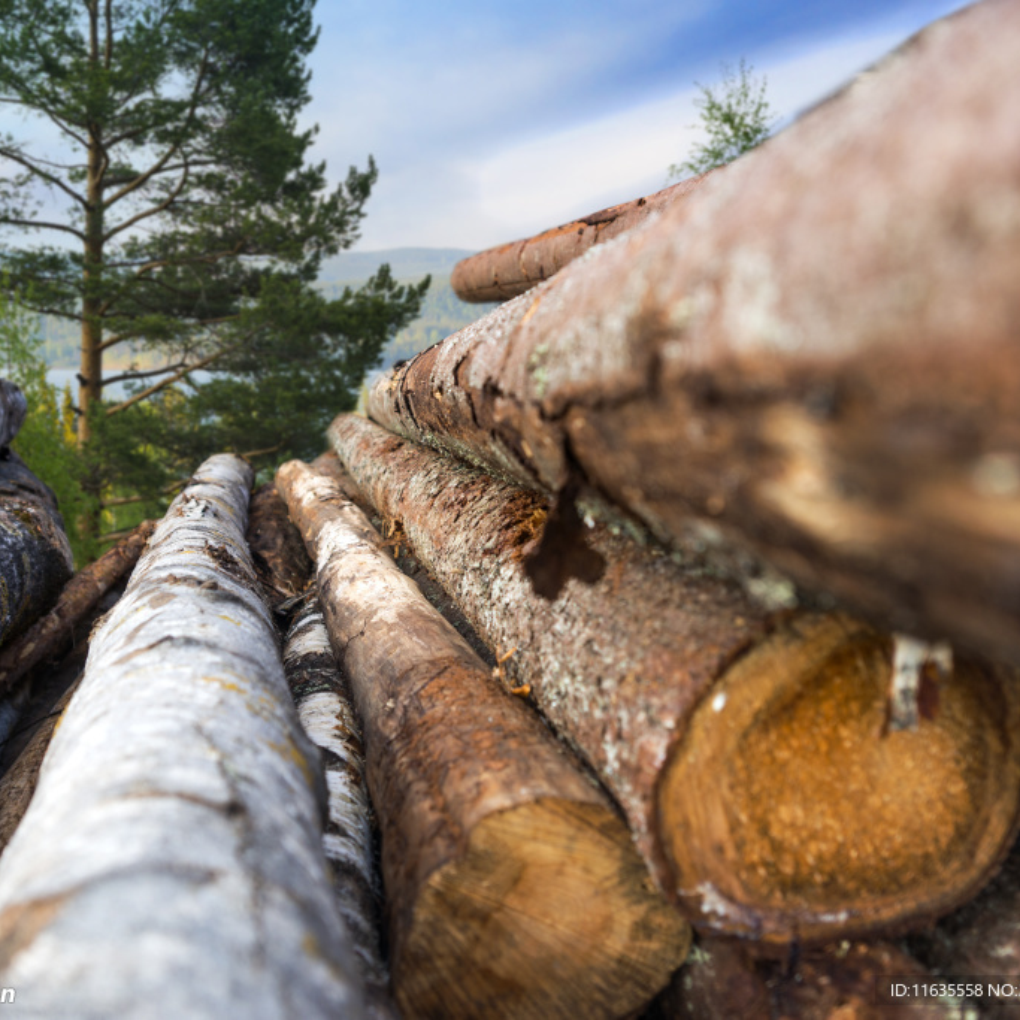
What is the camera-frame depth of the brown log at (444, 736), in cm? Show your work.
Edges: (304, 462), (434, 1019)
Physical span parallel to the image plane ~ 35.2 cm
Span in the image = sqrt((434 - 304)**2 + (1019 - 462)**2) = 572 px
Focal length ~ 690 px
Depth = focal length * physical span / span in the image = 690 * 35.2 / 572 = 42.5 cm
